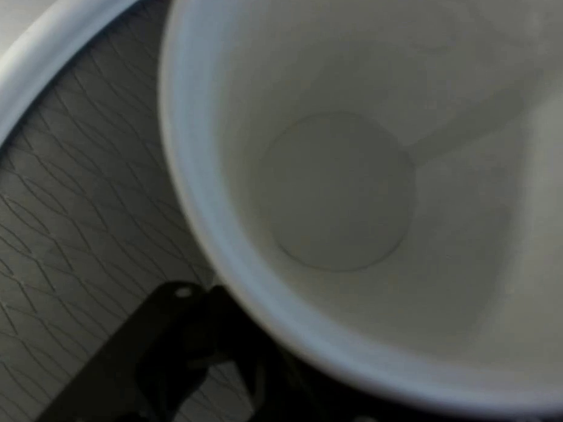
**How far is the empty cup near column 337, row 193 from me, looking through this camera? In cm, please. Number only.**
17.2

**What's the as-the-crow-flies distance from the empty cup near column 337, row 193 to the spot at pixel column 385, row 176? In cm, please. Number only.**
1.9

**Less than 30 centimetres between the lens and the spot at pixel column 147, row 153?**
Yes.

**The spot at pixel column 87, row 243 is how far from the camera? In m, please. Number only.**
0.171

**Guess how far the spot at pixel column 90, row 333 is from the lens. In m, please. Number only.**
0.166

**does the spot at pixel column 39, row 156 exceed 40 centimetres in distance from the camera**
No.

